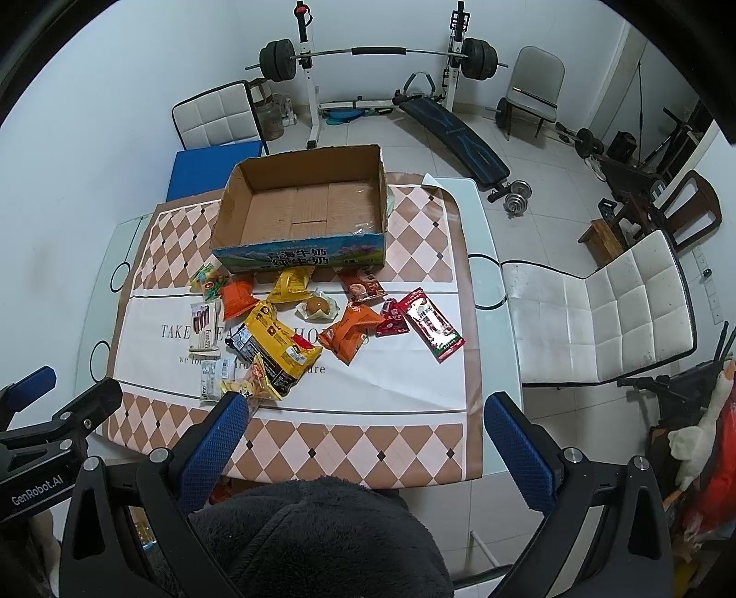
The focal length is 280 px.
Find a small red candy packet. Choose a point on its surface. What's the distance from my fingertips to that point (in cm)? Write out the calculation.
Where the fingertips would meet: pixel (366, 392), depth: about 12.9 cm
Small red candy packet: pixel (433, 326), depth: about 50.5 cm
Ahead = object depth - fingertip depth = 50.5 - 12.9 = 37.6 cm
Right of the fingertips: about 12.4 cm
Down from the fingertips: about -1.4 cm
Distance = sqrt(ahead^2 + right^2 + down^2) = sqrt(37.6^2 + 12.4^2 + (-1.4)^2) = 39.6 cm
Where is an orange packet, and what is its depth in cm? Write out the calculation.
Pixel: (346, 335)
Opposite edges: (332, 351), (368, 307)
Size in pixels = sqrt((368 - 332)^2 + (351 - 307)^2) = 57 px
True size: about 10.1 cm
Depth = focal length * true size / size in pixels = 280 * 10.1 / 57 = 49.6 cm
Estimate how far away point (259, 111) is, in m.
1.636
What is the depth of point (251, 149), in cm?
100.5
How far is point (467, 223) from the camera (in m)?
0.591
